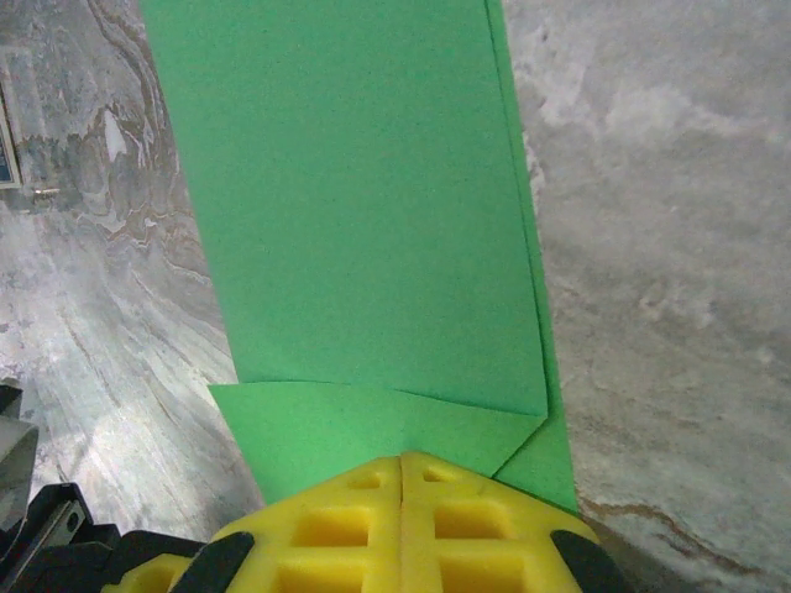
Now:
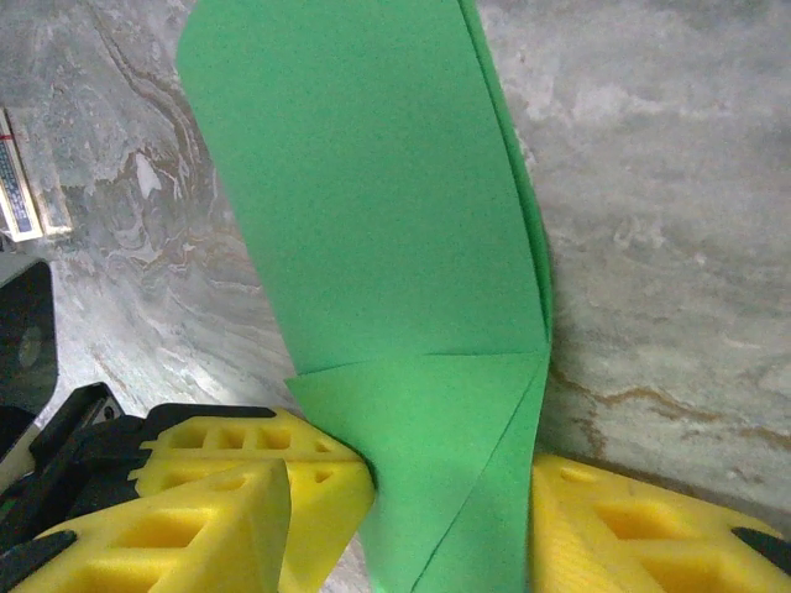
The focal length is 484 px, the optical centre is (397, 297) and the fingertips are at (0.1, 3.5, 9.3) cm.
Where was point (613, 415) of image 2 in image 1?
[605, 529]
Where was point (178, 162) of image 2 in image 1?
[143, 125]
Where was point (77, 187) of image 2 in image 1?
[52, 139]
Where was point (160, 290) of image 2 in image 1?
[122, 265]
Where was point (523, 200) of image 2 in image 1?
[526, 231]
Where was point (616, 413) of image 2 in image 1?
[609, 527]
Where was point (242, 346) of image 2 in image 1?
[196, 342]
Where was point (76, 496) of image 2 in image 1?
out of view
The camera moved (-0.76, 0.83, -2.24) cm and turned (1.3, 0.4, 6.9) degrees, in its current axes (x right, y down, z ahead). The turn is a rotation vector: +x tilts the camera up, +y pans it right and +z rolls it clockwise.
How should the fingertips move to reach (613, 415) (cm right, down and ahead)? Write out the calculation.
In image 1: (605, 529)
Lens distortion: small
Corrected for the turn = (605, 529) rotated by (-1.3, -0.4, -6.9) degrees = (630, 515)
Disparity in y = 515 - 415 = 100 px
Pixels from centre = 515 - 297 = 218 px
Depth = (focal length · move down - pixels from centre · move ahead) / disparity = (484 · 0.83 - 218 · (-2.24)) / 100 = (401.72 - (-488.32)) / 100 = 890.04 / 100 = 8.9 cm
Right of the camera = (x - centre x) · depth / focal length = (613 - 397) · 8.9 / 484 = 4.0 cm
Down from the camera = (y - centre y) · depth / focal length = (415 - 297) · 8.9 / 484 = 2.2 cm
From the fingertips = (right, down, depth) - fingertips = (4.0, 2.2, 8.9) - (0.1, 3.5, 9.3) = (3.9, -1.3, -0.4) cm
Would closing now pinch that exact spot? maybe
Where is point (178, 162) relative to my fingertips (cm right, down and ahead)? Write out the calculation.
In image 1: (143, 125)
Lens distortion: small
Corrected for the turn = (143, 125) rotated by (-1.3, -0.4, -6.9) degrees = (122, 168)
Disparity in x = 122 - 178 = -56 px
Pixels from centre = 122 - 397 = -275 px
Depth = (focal length · move right - pixels from centre · move ahead) / disparity = (484 · (-0.76) - (-275) · (-2.24)) / (-56) = (-367.84 - 616) / (-56) = -983.84 / (-56) = 17.6 cm
Right of the camera = (x - centre x) · depth / focal length = (178 - 397) · 17.6 / 484 = -8.0 cm
Down from the camera = (y - centre y) · depth / focal length = (162 - 297) · 17.6 / 484 = -4.9 cm
From the fingertips = (right, down, depth) - fingertips = (-8.0, -4.9, 17.6) - (0.1, 3.5, 9.3) = (-8.1, -8.4, 8.3) cm
Would closing now pinch that exact spot? no
